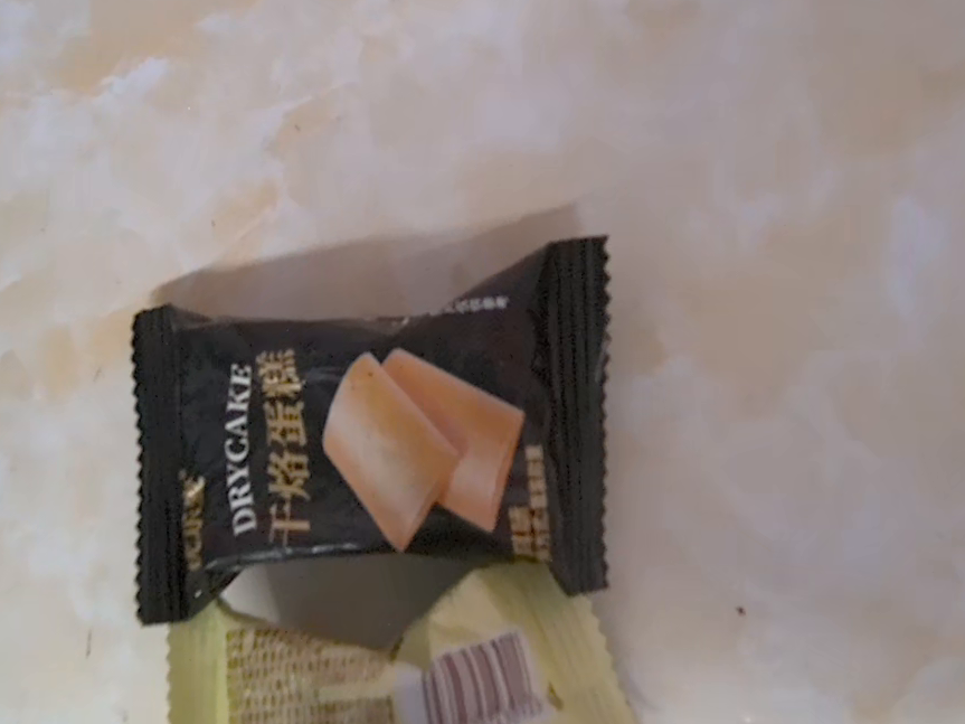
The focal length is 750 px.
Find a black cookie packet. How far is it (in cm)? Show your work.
Pixel: (346, 436)
Endpoints: (140, 447), (603, 413)
Apparent span = √((603 − 140)² + (447 − 413)²) = 464 px
True span ≈ 8.3 cm
Depth = focal length × true span / apparent span = 750 × 8.3 / 464 = 13.4 cm
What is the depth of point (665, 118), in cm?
13.2
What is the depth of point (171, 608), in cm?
13.5
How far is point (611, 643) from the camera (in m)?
0.14
